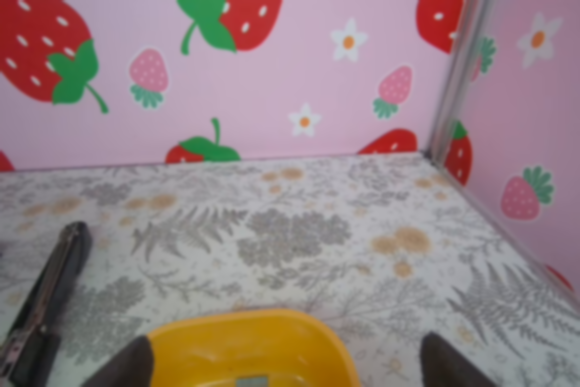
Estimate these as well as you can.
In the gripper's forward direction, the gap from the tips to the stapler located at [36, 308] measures 13 cm.
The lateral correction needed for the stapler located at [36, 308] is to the left.
